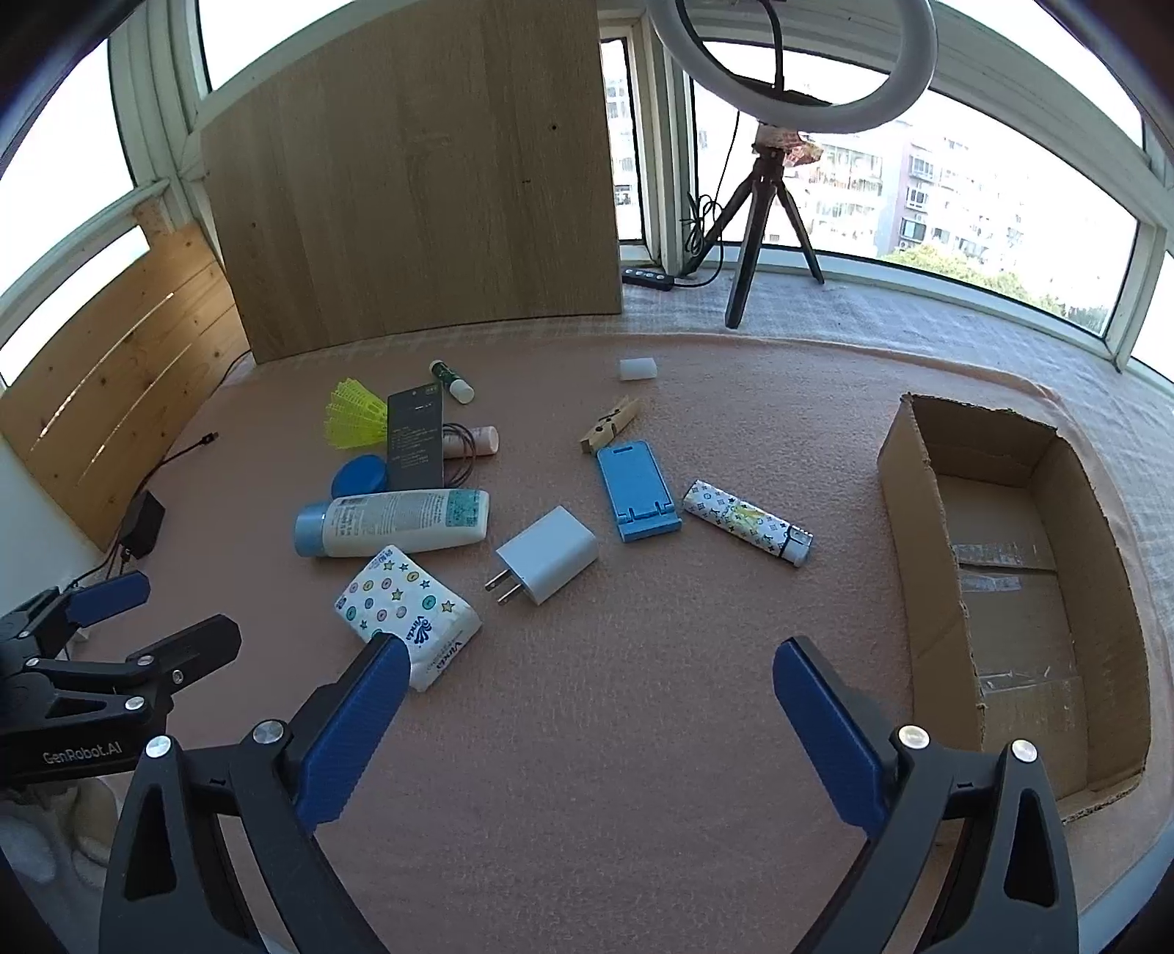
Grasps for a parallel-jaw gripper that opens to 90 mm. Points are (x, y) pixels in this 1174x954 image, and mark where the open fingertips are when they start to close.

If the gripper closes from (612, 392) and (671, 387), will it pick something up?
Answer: No

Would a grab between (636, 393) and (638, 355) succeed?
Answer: Yes

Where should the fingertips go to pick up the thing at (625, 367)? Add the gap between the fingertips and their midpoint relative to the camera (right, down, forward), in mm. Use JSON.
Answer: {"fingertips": [[594, 383], [678, 363]], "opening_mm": 74, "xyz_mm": [40, -113, 363]}

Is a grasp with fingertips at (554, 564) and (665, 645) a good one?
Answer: No

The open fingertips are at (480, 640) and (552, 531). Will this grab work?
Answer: No

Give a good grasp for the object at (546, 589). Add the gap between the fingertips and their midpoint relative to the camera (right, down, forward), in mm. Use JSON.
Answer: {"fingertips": [[496, 534], [593, 607]], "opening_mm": 79, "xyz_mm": [-27, 34, 255]}

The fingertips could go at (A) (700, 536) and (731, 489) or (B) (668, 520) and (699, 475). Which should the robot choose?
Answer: A

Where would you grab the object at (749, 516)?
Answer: [[731, 553], [759, 503]]

